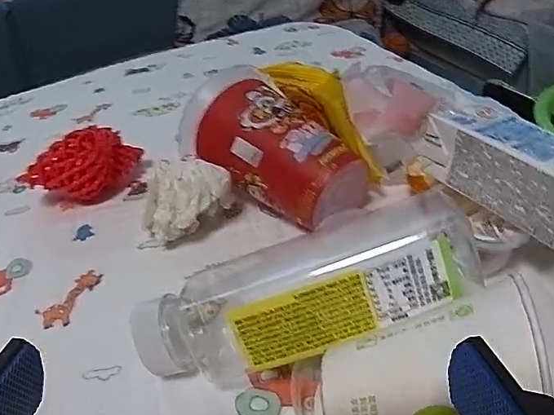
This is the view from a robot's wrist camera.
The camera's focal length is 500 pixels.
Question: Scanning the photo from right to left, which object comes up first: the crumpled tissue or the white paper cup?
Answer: the white paper cup

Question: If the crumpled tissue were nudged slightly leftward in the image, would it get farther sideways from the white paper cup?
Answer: yes

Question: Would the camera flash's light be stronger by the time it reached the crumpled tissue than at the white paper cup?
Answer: no

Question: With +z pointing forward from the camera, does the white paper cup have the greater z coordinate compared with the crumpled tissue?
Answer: no

